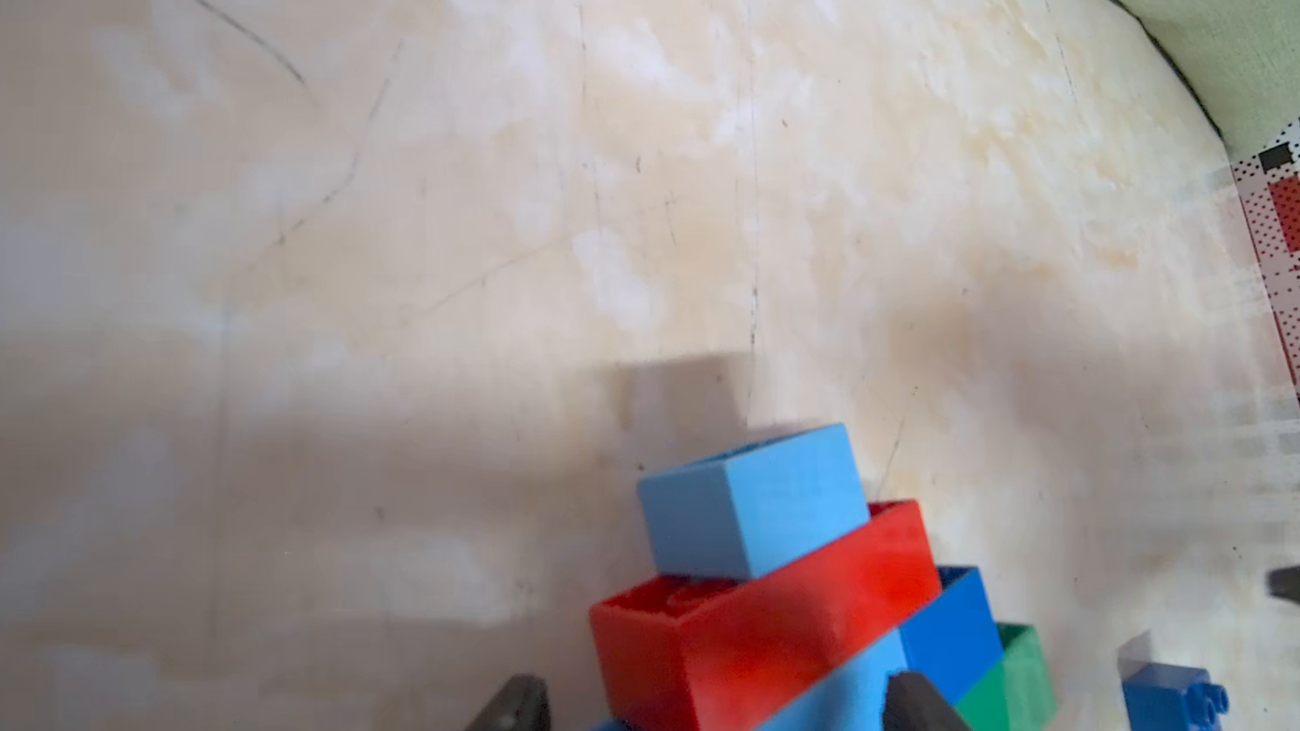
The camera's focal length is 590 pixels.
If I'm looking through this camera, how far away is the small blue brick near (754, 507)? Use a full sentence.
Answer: The distance from the camera to the small blue brick near (754, 507) is 101 millimetres.
